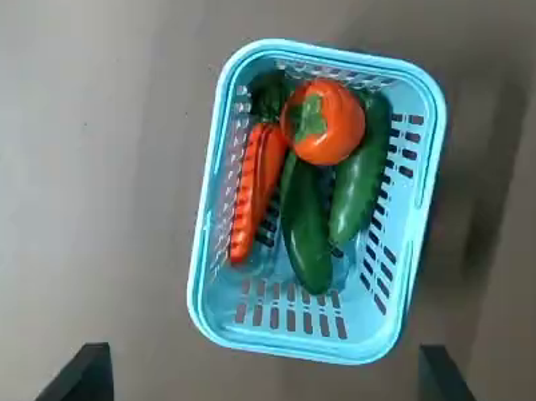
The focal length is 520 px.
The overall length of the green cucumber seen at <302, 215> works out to 6 inches.
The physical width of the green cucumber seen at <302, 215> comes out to 2 inches.
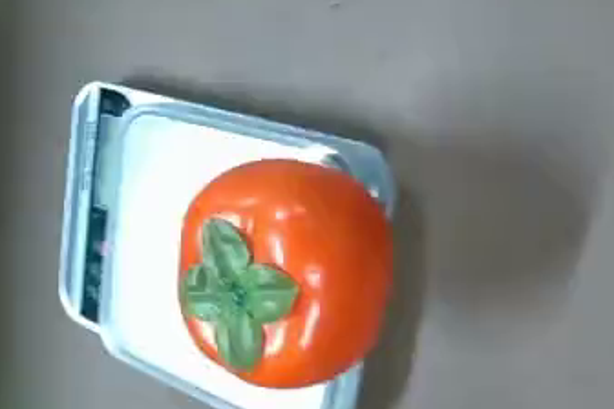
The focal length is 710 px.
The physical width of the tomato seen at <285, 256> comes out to 3 inches.
